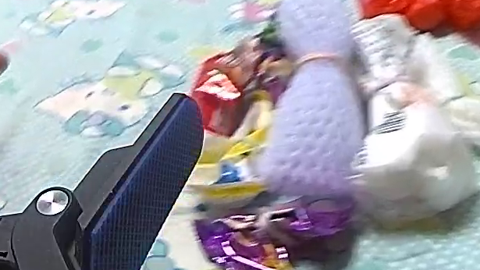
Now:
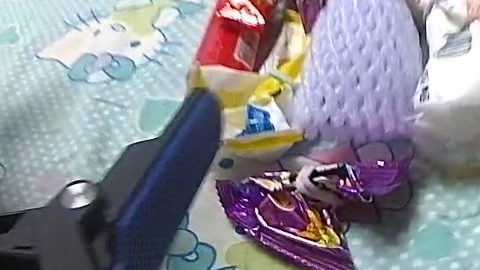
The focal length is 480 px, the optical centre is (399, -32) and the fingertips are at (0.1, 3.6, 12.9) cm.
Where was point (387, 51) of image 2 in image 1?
[336, 126]
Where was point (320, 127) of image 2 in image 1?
[279, 182]
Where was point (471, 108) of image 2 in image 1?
[401, 172]
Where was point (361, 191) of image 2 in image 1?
[308, 229]
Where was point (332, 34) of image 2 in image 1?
[291, 110]
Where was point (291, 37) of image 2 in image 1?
[259, 112]
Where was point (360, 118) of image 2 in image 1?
[311, 176]
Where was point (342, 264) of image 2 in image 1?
out of view
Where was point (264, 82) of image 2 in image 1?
[235, 145]
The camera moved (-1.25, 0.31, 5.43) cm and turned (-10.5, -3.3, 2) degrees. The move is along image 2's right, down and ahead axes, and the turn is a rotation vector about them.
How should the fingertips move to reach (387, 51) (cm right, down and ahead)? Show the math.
In image 1: (336, 126)
Lens distortion: too large to triangulate
Depth by eye ≈ 20.4 cm
Right of the camera = (x − centre x) × depth / focal length = (387 − 399) × 20.4 / 480 = -0.5 cm
Down from the camera = (y − centre y) × depth / focal length = (51 − (-32)) × 20.4 / 480 = 3.5 cm
Offset = (right, down, depth) − fingertips = (-0.5, 3.5, 20.4) − (0.1, 3.6, 12.9) = (-0.6, -0.1, 7.5) cm
Would the fingertips close on that exact spot? no
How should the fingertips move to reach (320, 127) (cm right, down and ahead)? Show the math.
In image 1: (279, 182)
Lens distortion: too large to triangulate
Depth by eye ≈ 18.5 cm
Right of the camera ≈ -3.2 cm
Down from the camera ≈ 6.4 cm
Offset = (right, down, depth) − fingertips = (-3.2, 6.4, 18.5) − (0.1, 3.6, 12.9) = (-3.3, 2.8, 5.6) cm
Would the fingertips close on that exact spot? no
